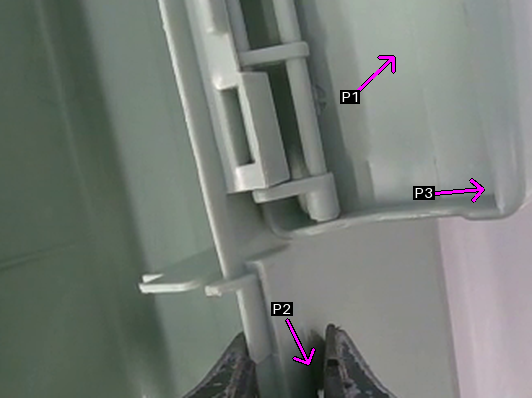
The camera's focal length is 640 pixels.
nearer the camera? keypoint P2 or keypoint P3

Keypoint P3

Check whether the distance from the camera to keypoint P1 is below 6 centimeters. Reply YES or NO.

NO

